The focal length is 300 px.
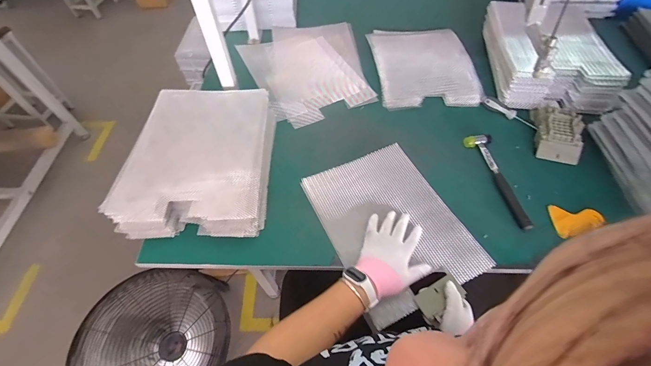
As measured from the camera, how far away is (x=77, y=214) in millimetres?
1594

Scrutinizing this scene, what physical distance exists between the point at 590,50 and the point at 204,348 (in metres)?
1.368

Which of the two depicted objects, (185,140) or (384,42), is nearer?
(185,140)

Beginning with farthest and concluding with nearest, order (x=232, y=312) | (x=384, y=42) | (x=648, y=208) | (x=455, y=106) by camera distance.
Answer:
(x=232, y=312) → (x=384, y=42) → (x=455, y=106) → (x=648, y=208)

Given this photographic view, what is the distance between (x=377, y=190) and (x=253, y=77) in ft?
1.575

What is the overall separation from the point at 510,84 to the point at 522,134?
0.416 ft

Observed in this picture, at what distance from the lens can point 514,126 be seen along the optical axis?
2.448 feet

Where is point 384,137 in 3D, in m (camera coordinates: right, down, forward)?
(0.144, -0.111, 0.741)

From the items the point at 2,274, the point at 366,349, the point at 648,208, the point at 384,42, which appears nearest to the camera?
the point at 366,349

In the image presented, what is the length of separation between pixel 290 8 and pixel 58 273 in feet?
5.403

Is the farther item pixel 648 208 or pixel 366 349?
pixel 648 208

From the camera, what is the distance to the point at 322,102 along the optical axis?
820 millimetres

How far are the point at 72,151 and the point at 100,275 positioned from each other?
0.688 metres

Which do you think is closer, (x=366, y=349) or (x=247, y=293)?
(x=366, y=349)

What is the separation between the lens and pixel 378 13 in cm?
131.0

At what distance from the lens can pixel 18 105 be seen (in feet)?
5.411

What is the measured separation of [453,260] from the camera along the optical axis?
57.1 centimetres

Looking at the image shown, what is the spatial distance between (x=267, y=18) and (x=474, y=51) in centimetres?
66.8

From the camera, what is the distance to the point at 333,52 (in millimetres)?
938

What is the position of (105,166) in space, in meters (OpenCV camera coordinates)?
(-1.286, -0.100, 1.776)

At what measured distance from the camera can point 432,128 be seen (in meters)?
0.756

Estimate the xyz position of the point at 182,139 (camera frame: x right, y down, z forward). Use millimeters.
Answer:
(-300, -90, 635)

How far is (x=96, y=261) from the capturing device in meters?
1.643
